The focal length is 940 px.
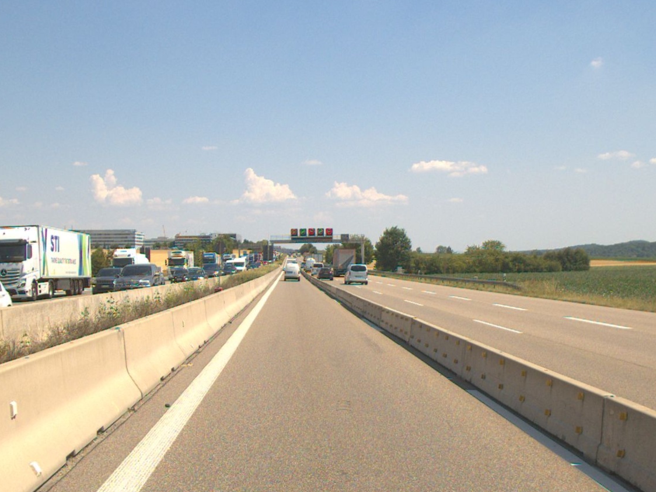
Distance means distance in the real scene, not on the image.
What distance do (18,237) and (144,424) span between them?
1759 inches

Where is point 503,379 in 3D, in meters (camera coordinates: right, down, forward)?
(2.13, 1.54, 11.41)

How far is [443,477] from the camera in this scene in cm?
701

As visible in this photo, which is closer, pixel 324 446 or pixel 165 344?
pixel 324 446

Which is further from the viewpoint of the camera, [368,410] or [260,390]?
[260,390]

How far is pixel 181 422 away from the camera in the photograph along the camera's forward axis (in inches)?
367

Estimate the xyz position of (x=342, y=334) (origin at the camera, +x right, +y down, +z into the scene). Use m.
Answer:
(0.36, 2.00, 22.42)

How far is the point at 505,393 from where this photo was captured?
36.6 feet

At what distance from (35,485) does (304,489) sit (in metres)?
1.84

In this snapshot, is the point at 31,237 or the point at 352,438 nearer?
the point at 352,438

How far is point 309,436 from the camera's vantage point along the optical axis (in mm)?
8675

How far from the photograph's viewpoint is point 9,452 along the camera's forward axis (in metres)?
6.17

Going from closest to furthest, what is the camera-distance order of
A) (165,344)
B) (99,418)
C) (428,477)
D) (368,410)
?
(428,477), (99,418), (368,410), (165,344)

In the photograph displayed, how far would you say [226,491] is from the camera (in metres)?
6.45

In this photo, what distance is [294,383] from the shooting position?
12568 mm

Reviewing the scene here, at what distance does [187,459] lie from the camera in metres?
7.45

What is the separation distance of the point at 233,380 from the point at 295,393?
1.57 meters

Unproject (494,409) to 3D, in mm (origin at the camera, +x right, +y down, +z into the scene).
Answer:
(1868, 1743, 10547)

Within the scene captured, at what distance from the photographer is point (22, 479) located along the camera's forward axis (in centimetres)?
607

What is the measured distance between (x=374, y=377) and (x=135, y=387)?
4097 mm

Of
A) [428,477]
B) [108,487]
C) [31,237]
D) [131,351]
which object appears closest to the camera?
[108,487]

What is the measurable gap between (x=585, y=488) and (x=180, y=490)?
115 inches

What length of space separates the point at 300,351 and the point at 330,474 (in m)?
10.6
